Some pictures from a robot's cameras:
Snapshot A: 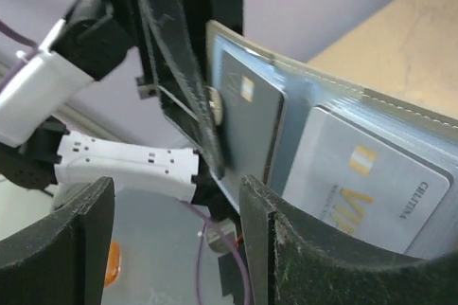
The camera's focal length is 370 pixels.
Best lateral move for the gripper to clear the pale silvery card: left.
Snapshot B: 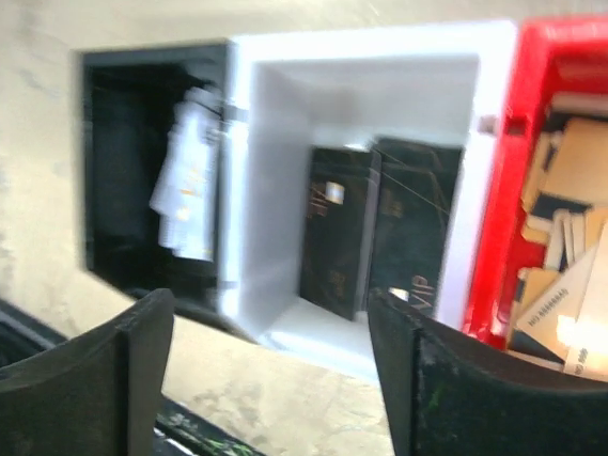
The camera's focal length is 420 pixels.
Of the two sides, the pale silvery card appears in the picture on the left.
